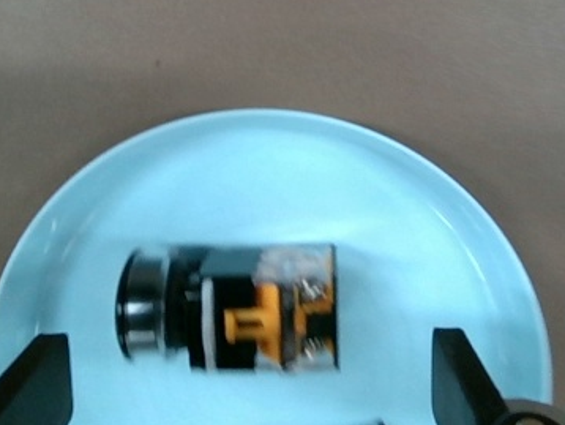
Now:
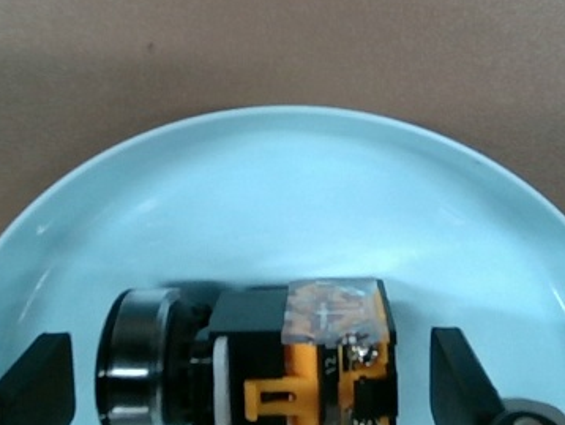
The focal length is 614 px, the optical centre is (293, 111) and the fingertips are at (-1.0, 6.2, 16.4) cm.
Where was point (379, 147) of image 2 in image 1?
[335, 142]
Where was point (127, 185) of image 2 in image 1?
[136, 171]
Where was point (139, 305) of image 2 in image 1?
[147, 259]
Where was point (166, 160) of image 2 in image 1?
[168, 151]
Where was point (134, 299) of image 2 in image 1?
[144, 255]
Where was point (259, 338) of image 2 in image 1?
[236, 280]
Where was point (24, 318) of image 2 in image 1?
[57, 273]
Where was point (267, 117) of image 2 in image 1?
[246, 118]
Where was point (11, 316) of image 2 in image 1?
[48, 272]
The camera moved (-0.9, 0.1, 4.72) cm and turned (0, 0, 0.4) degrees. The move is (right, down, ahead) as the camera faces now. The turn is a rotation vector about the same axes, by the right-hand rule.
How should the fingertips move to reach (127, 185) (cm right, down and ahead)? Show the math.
In image 1: (136, 171)
Lens distortion: small, but the parallax is too slight for a reliable depth
Estimated depth ≈ 15.8 cm
Right of the camera = (x − centre x) × depth ÷ focal length = (127 − 293) × 15.8 ÷ 614 = -4.3 cm
Down from the camera = (y − centre y) × depth ÷ focal length = (185 − 111) × 15.8 ÷ 614 = 1.9 cm
From the fingertips = (right, down, depth) − fingertips = (-4.3, 1.9, 15.8) − (-1.0, 6.2, 16.4) = (-3.3, -4.3, -0.6) cm
Between the fingers? no
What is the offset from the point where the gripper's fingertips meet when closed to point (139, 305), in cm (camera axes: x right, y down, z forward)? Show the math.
In image 1: (147, 259)
Lens distortion: small
Without the rotation = (147, 259) rotated by (0, 0, -0.4) degrees = (148, 260)
Shift in y = 260 − 305 = -45 px
Pixels from centre = 260 − 111 = 149 px
Depth = (focal length × move down − pixels from centre × move ahead) ÷ shift = (614 × 0.1 − 149 × 4.72) ÷ (-45) = (61.4 − 703.28) ÷ (-45) = -641.88 ÷ (-45) = 14.3 cm
Right of the camera = (x − centre x) × depth ÷ focal length = (139 − 293) × 14.3 ÷ 614 = -3.6 cm
Down from the camera = (y − centre y) × depth ÷ focal length = (305 − 111) × 14.3 ÷ 614 = 4.5 cm
From the fingertips = (right, down, depth) − fingertips = (-3.6, 4.5, 14.3) − (-1.0, 6.2, 16.4) = (-2.6, -1.7, -2.1) cm
Between the fingers? no
